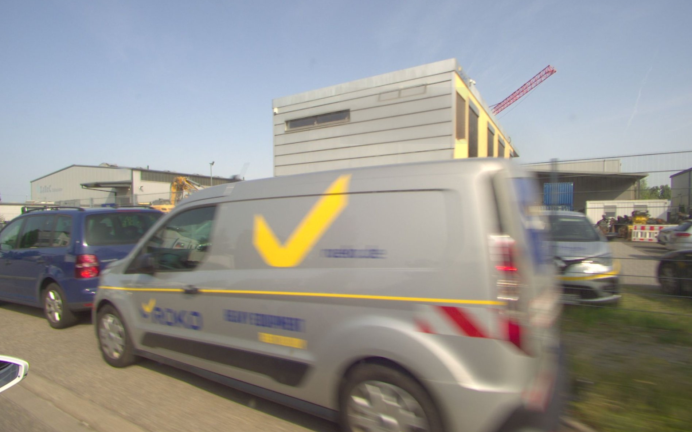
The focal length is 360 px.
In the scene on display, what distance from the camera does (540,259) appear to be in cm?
188

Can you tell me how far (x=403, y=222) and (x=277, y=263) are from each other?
3.07ft

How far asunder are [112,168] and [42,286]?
54772mm

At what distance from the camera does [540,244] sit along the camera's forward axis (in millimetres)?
1934

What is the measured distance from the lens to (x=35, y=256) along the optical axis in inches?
202

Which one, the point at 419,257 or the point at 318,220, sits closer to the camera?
the point at 419,257

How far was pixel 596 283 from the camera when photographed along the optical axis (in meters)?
4.83

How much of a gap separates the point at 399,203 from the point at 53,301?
5.35m

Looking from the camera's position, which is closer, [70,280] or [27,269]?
[70,280]

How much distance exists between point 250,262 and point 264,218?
12.4 inches

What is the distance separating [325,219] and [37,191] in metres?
83.8

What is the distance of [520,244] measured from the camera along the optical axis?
1744 mm

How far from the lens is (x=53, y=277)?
4.86 metres

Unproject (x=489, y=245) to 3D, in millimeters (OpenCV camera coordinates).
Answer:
(705, 138, 1754)

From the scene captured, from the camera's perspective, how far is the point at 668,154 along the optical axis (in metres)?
4.15

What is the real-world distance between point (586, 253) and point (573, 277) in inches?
19.6

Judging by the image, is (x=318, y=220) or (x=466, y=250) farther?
(x=318, y=220)

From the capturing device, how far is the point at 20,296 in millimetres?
5442

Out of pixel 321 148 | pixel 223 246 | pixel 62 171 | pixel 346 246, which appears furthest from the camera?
pixel 62 171

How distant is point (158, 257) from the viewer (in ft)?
10.6

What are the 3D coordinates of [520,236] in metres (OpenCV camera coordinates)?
(0.86, 0.10, 1.76)

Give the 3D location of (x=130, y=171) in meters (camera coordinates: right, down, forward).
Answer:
(-29.20, -5.76, 48.56)

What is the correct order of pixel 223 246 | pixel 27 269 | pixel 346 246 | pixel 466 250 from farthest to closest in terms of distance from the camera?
1. pixel 27 269
2. pixel 223 246
3. pixel 346 246
4. pixel 466 250
